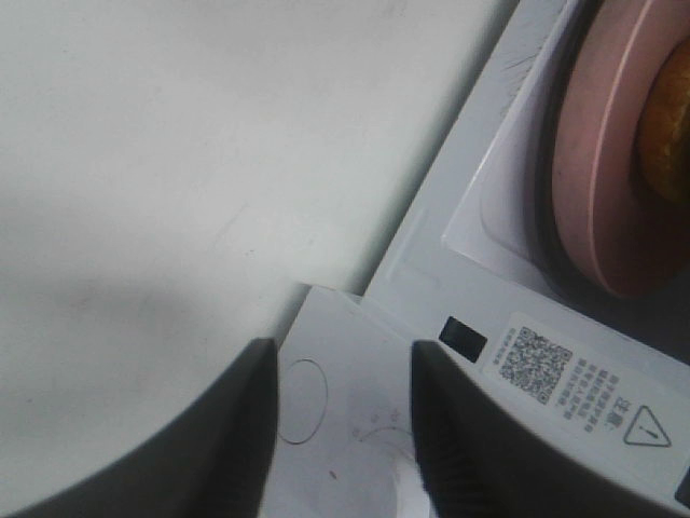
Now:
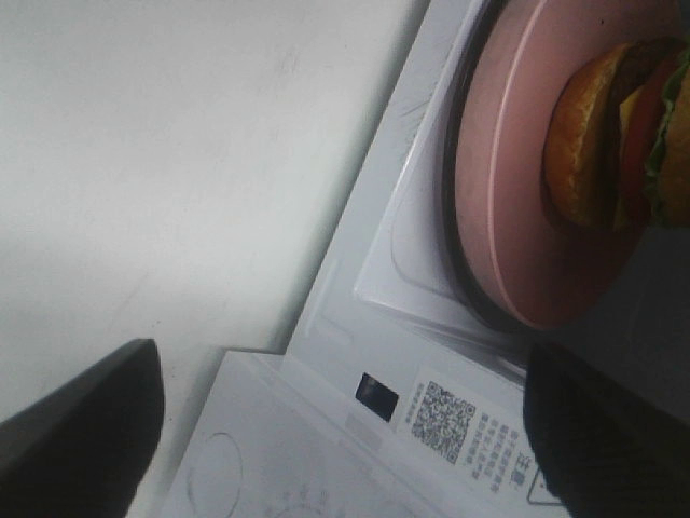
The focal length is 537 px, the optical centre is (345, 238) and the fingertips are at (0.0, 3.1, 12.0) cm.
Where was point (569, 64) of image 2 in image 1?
[678, 30]
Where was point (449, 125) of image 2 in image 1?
[555, 81]
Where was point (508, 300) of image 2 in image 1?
[596, 264]
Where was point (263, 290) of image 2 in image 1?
[348, 233]
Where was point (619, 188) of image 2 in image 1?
out of view
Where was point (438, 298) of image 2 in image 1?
[516, 258]
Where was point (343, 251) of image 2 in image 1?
[431, 201]
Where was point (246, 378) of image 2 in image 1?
[332, 312]
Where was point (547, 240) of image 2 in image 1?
[630, 211]
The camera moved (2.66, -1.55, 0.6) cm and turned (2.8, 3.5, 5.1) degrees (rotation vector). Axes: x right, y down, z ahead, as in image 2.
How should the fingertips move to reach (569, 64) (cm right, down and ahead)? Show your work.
Same point in image 1: (678, 30)
Lens distortion: small
Corrected for the turn = (678, 30) rotated by (-2.8, -3.5, -5.1) degrees = (611, 40)
Shift in x = 611 − 569 = 42 px
Pixels from centre = 611 − 345 = 266 px
Depth = (focal length × move right − pixels from centre × move ahead) / shift = (537 × 2.66 − 266 × 0.6) / 42 = (1428.42 − 159.6) / 42 = 1268.82 / 42 = 30.2 cm
Right of the camera = (x − centre x) × depth / focal length = (569 − 345) × 30.2 / 537 = 12.6 cm
Down from the camera = (y − centre y) × depth / focal length = (64 − 238) × 30.2 / 537 = -9.8 cm
Offset = (right, down, depth) − fingertips = (12.6, -9.8, 30.2) − (0.0, 3.1, 12.0) = (12.6, -12.9, 18.2) cm
Would closing now pinch that exact spot? no
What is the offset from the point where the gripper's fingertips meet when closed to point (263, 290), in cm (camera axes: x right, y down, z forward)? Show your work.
Same point in image 1: (348, 233)
Lens distortion: small
Corrected for the turn = (348, 233) rotated by (-2.8, -3.5, -5.1) degrees = (316, 260)
Shift in x = 316 − 263 = 53 px
Pixels from centre = 316 − 345 = -29 px
Depth = (focal length × move right − pixels from centre × move ahead) / shift = (537 × 2.66 − (-29) × 0.6) / 53 = (1428.42 − (-17.4)) / 53 = 1445.82 / 53 = 27.3 cm
Right of the camera = (x − centre x) × depth / focal length = (263 − 345) × 27.3 / 537 = -4.2 cm
Down from the camera = (y − centre y) × depth / focal length = (290 − 238) × 27.3 / 537 = 2.6 cm
Offset = (right, down, depth) − fingertips = (-4.2, 2.6, 27.3) − (0.0, 3.1, 12.0) = (-4.2, -0.5, 15.3) cm
Would closing now pinch that exact spot? no
